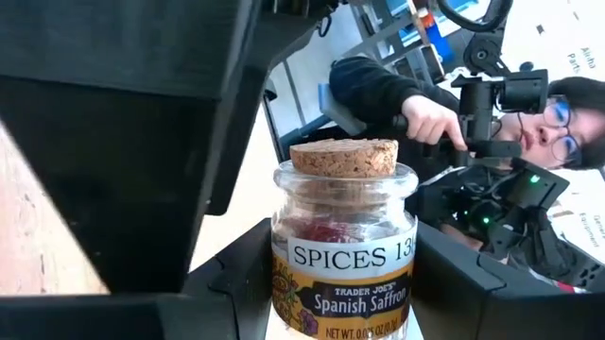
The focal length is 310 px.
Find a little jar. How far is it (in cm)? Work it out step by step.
Position in the image: (343, 225)
Endpoints: (272, 249), (413, 253)
Apparent size = √((413 − 272)² + (253 − 249)²) = 141 px
Actual size ≈ 3.6 cm
Depth = focal length × actual size ÷ apparent size = 310 × 3.6 ÷ 141 = 7.9 cm
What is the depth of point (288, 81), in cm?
239.5
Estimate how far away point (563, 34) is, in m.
1.86
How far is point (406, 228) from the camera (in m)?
0.08
